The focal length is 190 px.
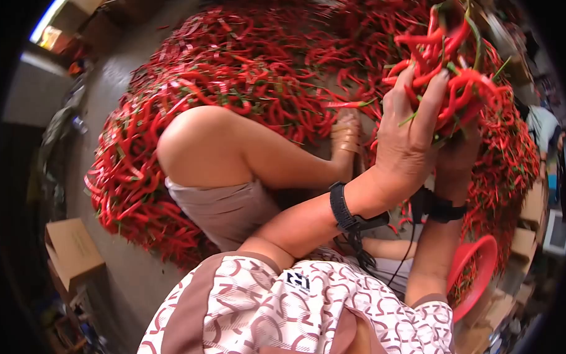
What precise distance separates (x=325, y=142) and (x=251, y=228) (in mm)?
347

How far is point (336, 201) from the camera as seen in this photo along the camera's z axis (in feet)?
0.768

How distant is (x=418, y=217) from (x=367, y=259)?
214mm

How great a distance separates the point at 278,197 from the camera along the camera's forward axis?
1.411 ft

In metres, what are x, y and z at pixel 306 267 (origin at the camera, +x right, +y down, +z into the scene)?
(0.031, 0.122, 0.235)

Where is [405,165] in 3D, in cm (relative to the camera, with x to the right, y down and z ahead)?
(13.1, -1.3, 17.3)

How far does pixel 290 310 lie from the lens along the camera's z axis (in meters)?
0.147

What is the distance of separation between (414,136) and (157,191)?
0.435 meters

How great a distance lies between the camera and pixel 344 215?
224 mm

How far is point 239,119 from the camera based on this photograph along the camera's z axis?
0.882ft

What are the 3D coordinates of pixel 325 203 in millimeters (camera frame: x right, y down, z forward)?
(56, 35, 247)

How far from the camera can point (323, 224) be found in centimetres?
24.4

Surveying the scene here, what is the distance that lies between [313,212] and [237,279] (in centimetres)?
13.7

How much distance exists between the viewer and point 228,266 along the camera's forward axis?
17.0cm

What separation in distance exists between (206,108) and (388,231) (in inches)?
25.05

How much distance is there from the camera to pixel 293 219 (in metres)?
0.265

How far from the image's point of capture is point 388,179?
0.194 meters
